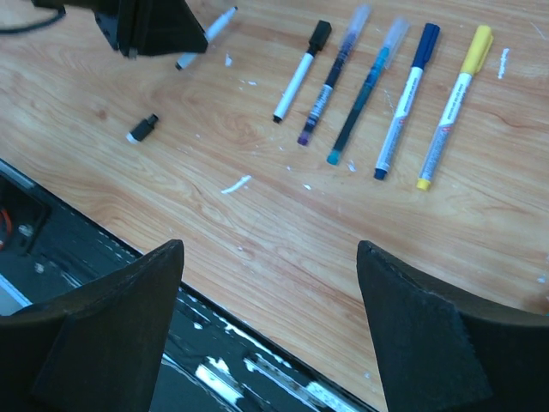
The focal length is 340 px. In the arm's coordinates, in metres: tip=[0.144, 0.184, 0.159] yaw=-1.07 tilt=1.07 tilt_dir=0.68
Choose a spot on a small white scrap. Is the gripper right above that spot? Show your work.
Small white scrap: at (244, 179)
Spot straight below the gripper: (319, 254)
Gap right in the picture ≈ -0.072 m
Gap up in the picture ≈ 0.074 m
Picture right, in the arm's axes = (cos(yaw), sin(yaw)) = (cos(-1.07), sin(-1.07)) = (0.480, -0.877)
Picture up, in the arm's axes = (-sin(yaw), cos(yaw)) = (0.877, 0.480)
Move = gap right · picture right + gap up · picture up = -0.072 · (0.480, -0.877) + 0.074 · (0.877, 0.480) = (0.030, 0.099) m
New position = tip + move = (0.144, 0.184) + (0.030, 0.099) = (0.174, 0.283) m
Length of the move = √(0.030² + 0.099²) = 0.103 m
Lined up (within 0.02 m)? 0.103 ≥ 0.02, so no
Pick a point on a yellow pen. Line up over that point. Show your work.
Yellow pen: at (483, 39)
Spot straight below the gripper: (319, 254)
Gap right in the picture ≈ 0.139 m
Gap up in the picture ≈ 0.169 m
Picture right, in the arm's axes = (cos(yaw), sin(yaw)) = (cos(-1.07), sin(-1.07)) = (0.480, -0.877)
Picture up, in the arm's axes = (-sin(yaw), cos(yaw)) = (0.877, 0.480)
Move = gap right · picture right + gap up · picture up = 0.139 · (0.480, -0.877) + 0.169 · (0.877, 0.480) = (0.215, -0.041) m
New position = tip + move = (0.144, 0.184) + (0.215, -0.041) = (0.359, 0.143) m
Length of the move = √(0.215² + (-0.041)²) = 0.219 m
Lined up to begin with (within 0.02 m)? 0.219 ≥ 0.02, so no
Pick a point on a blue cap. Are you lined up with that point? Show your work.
Blue cap: at (431, 30)
Spot straight below the gripper: (319, 254)
Gap right in the picture ≈ 0.103 m
Gap up in the picture ≈ 0.186 m
Picture right, in the arm's axes = (cos(yaw), sin(yaw)) = (cos(-1.07), sin(-1.07)) = (0.480, -0.877)
Picture up, in the arm's axes = (-sin(yaw), cos(yaw)) = (0.877, 0.480)
Move = gap right · picture right + gap up · picture up = 0.103 · (0.480, -0.877) + 0.186 · (0.877, 0.480) = (0.213, -0.001) m
New position = tip + move = (0.144, 0.184) + (0.213, -0.001) = (0.357, 0.183) m
Length of the move = √(0.213² + (-0.001)²) = 0.213 m
Lined up (within 0.02 m)? 0.213 ≥ 0.02, so no
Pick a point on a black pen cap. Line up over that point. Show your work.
Black pen cap: at (322, 30)
Spot straight below the gripper: (319, 254)
Gap right in the picture ≈ 0.011 m
Gap up in the picture ≈ 0.207 m
Picture right, in the arm's axes = (cos(yaw), sin(yaw)) = (cos(-1.07), sin(-1.07)) = (0.480, -0.877)
Picture up, in the arm's axes = (-sin(yaw), cos(yaw)) = (0.877, 0.480)
Move = gap right · picture right + gap up · picture up = 0.011 · (0.480, -0.877) + 0.207 · (0.877, 0.480) = (0.187, 0.090) m
New position = tip + move = (0.144, 0.184) + (0.187, 0.090) = (0.331, 0.274) m
Length of the move = √(0.187² + 0.090²) = 0.208 m
Lined up to begin with (within 0.02 m)? 0.208 ≥ 0.02, so no
